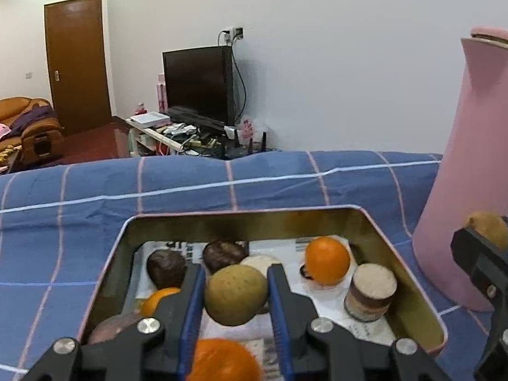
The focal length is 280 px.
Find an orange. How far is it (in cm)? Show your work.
Pixel: (326, 257)
Opposite edges: (310, 276), (342, 244)
Span in pixels = sqrt((342 - 310)^2 + (276 - 244)^2) = 45 px
Physical span: about 3.4 cm
Distance = focal length * physical span / span in pixels = 280 * 3.4 / 45 = 21.2 cm
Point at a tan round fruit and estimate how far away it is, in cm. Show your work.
Pixel: (236, 293)
Opposite edges: (211, 318), (258, 271)
Span in pixels = sqrt((258 - 211)^2 + (318 - 271)^2) = 66 px
Physical span: about 2.6 cm
Distance = focal length * physical span / span in pixels = 280 * 2.6 / 66 = 11.0 cm
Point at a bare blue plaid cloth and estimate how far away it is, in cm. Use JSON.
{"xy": [13, 253], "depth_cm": 22.8}
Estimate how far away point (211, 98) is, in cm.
153.6
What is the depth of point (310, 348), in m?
0.072
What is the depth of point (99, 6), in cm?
309.2
